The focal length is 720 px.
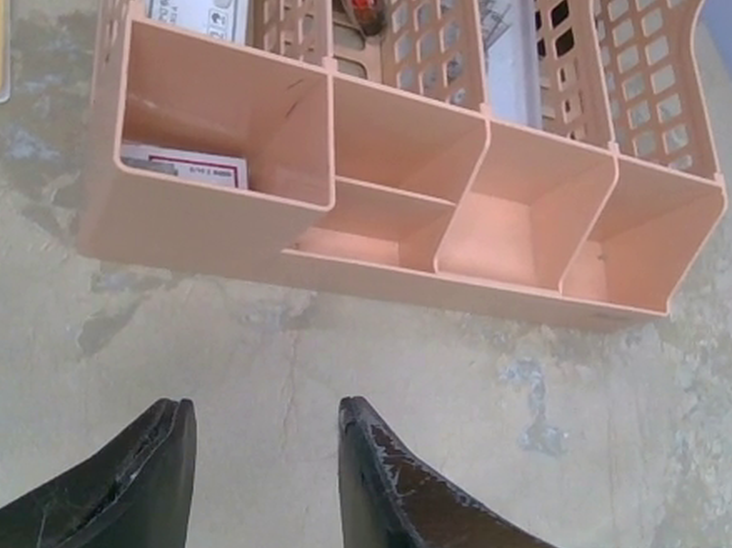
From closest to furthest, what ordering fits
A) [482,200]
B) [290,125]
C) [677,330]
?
[290,125] < [482,200] < [677,330]

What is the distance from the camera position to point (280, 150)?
0.325 meters

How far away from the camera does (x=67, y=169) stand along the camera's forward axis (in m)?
0.315

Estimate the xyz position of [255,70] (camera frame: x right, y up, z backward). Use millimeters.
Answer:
(-45, 82, -288)

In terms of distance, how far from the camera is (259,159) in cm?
34.4

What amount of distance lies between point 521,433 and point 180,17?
27.6 cm

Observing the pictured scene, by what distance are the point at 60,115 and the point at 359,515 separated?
0.282 m

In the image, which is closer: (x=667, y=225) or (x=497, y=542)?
(x=497, y=542)

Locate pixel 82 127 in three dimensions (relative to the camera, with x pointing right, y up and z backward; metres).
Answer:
(-0.133, 0.069, -0.325)

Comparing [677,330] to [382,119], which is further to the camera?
[677,330]

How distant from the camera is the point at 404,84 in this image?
1.320 ft

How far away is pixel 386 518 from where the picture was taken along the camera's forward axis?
0.084 metres

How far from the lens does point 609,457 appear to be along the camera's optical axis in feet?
1.402

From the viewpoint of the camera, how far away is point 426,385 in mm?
377

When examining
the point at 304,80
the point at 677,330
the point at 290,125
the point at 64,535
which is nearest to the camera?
the point at 64,535

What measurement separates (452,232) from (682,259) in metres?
0.141

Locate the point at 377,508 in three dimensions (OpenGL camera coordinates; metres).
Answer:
(0.001, -0.029, -0.087)

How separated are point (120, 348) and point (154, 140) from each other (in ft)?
0.323

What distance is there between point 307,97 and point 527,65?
16.6cm

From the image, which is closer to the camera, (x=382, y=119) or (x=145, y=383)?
(x=145, y=383)

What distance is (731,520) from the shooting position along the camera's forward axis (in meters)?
0.462

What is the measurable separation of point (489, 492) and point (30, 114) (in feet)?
0.959

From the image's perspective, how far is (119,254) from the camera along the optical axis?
30.4 cm
